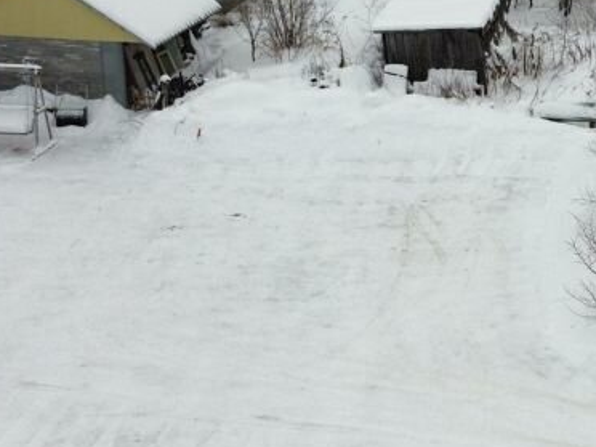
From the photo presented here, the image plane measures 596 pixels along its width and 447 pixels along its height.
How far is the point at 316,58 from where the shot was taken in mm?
24364

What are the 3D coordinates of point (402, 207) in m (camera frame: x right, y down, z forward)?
(1.49, -0.22, 18.47)

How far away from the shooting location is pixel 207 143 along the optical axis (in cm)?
2104

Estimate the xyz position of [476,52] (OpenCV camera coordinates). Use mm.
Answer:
(3145, -3042, 22713)

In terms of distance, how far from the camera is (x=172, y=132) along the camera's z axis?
70.3 feet

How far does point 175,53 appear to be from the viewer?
23889 millimetres

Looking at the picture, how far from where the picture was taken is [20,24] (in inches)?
877

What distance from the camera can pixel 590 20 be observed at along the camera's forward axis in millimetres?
27348

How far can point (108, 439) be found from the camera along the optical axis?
528 inches

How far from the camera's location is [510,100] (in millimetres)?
22329

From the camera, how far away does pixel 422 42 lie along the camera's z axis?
905 inches
